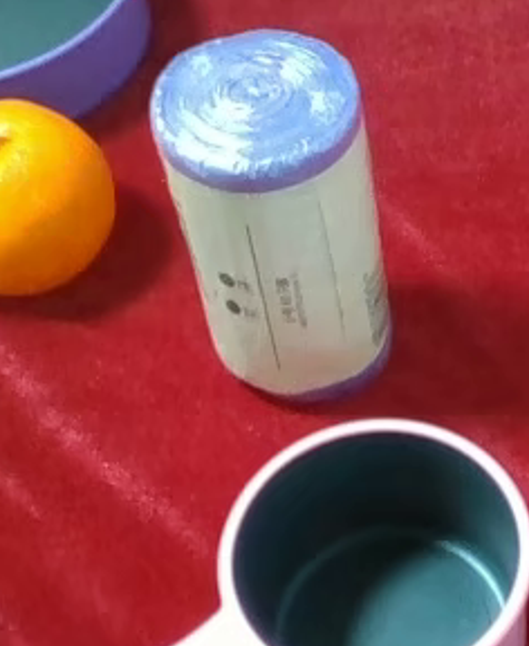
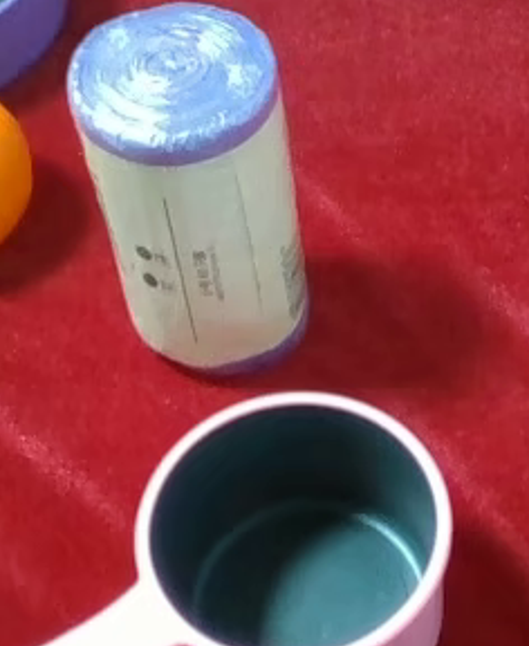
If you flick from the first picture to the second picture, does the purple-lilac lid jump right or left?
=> left
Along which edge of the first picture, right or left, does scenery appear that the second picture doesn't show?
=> left
